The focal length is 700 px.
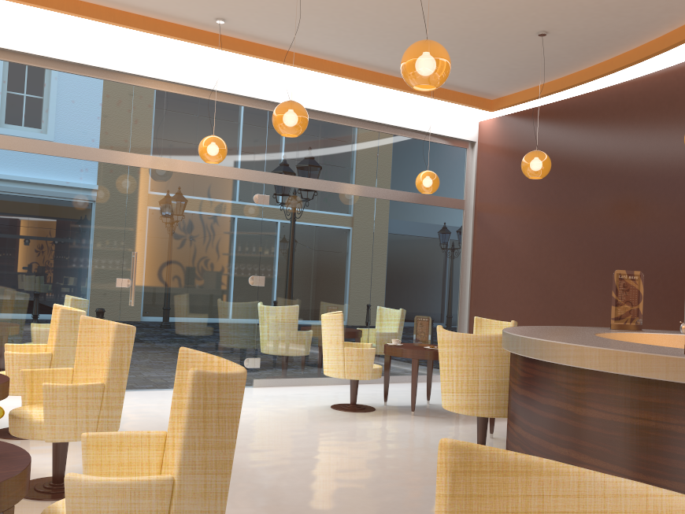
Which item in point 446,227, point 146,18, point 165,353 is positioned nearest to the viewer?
point 146,18

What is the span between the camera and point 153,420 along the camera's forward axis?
6.24m

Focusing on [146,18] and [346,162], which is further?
[346,162]

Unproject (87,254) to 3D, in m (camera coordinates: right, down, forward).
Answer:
(-2.74, -0.03, 7.52)

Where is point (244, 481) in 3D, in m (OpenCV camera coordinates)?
(-0.64, 1.46, 4.51)

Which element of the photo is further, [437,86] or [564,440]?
[437,86]

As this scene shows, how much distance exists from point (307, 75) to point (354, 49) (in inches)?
35.6

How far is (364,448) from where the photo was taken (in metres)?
5.62

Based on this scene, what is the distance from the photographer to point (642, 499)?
1201 millimetres

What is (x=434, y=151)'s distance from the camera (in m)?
9.93

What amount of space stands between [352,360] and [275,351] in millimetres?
1810

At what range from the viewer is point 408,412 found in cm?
738

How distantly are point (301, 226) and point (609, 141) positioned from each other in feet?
12.5

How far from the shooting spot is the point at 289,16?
712 cm

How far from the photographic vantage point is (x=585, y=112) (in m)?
8.53

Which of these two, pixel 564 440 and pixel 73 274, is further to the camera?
pixel 73 274

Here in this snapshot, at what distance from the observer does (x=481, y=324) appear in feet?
27.2

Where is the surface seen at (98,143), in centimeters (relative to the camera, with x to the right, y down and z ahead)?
(-265, -123, 758)

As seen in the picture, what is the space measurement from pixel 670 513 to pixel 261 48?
7540 mm

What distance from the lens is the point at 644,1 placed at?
633 cm

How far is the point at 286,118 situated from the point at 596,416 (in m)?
3.48

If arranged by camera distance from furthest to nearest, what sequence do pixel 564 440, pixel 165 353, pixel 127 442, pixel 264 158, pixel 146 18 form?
pixel 264 158
pixel 165 353
pixel 146 18
pixel 564 440
pixel 127 442

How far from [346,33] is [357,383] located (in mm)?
3746
